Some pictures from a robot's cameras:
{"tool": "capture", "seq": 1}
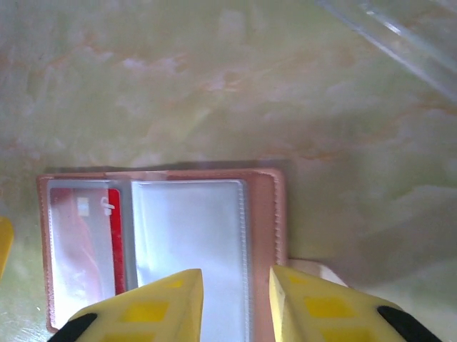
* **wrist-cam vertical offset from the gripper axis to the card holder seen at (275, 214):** Up by 0.001 meters.
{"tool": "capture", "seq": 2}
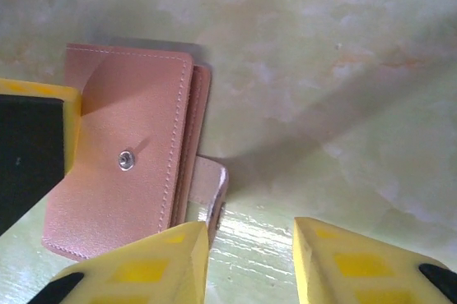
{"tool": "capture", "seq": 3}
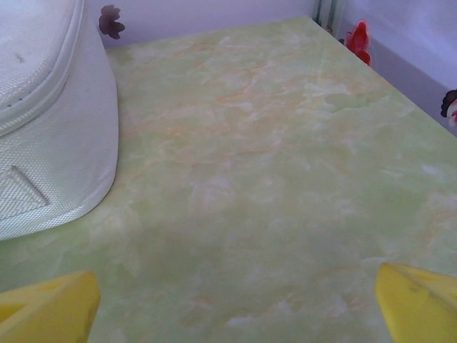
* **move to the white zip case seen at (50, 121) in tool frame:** Left by 0.097 meters; up by 0.035 meters; forward by 0.074 meters.
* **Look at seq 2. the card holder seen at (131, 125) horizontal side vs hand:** Left.
